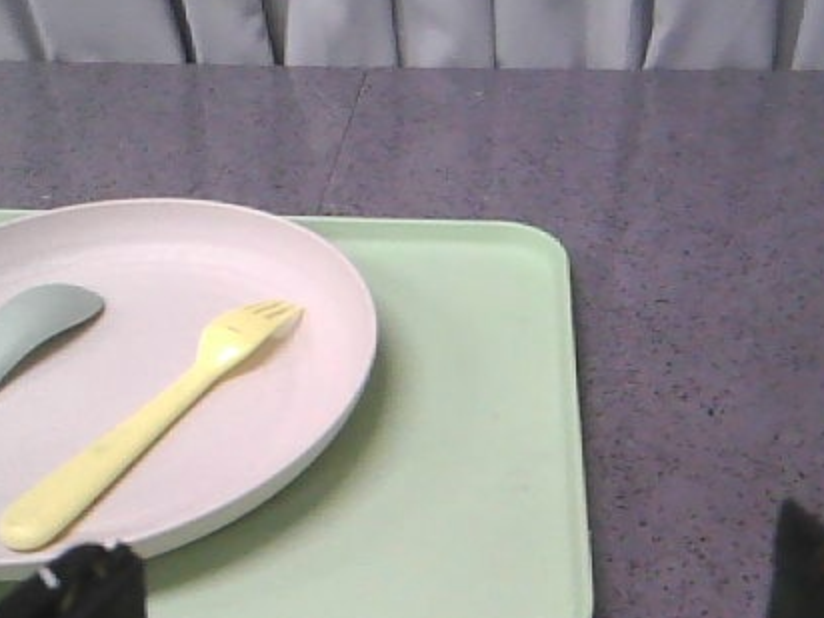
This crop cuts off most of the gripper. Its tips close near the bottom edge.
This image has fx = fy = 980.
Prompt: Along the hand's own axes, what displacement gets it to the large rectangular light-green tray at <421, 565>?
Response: left: 0.7cm / down: 11.9cm / forward: 18.8cm

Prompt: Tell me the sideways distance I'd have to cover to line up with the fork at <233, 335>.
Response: left: 8.8cm

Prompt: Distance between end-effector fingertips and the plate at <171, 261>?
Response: 38.2cm

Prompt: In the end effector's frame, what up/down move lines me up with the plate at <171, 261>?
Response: down: 6.0cm

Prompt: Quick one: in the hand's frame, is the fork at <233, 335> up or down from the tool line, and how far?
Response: down: 7.5cm

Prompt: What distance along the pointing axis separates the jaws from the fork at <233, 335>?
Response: 29.2cm

